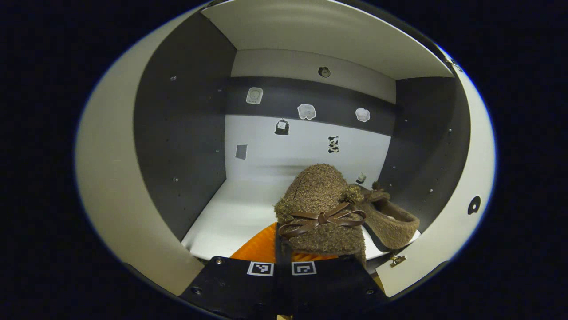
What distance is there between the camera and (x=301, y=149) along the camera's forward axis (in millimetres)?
356

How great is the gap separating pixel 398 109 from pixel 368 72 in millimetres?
155

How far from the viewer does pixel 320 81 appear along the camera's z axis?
291mm

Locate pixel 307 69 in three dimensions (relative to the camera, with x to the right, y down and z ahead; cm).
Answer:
(5.7, -26.0, 27.7)

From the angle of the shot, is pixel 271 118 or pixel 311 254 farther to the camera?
pixel 271 118

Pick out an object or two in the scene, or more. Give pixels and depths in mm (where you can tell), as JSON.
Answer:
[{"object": "fuzzy brown shoe", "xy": [321, 208]}, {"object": "white shelf", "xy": [235, 208], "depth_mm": 264}]

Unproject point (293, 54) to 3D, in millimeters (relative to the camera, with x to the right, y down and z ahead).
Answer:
(22, -308, 259)

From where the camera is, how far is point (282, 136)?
13.43 inches

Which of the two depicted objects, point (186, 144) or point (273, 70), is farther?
point (273, 70)

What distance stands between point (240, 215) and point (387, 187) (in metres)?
0.414

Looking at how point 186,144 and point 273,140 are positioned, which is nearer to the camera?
point 186,144

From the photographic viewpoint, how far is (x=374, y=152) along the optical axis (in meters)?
0.369

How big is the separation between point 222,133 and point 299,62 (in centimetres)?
27.9

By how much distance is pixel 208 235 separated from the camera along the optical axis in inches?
6.98

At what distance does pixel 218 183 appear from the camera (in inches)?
12.87

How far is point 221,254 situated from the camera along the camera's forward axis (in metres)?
0.147

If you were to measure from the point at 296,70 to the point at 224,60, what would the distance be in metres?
0.174

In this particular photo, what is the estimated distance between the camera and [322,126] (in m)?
0.336
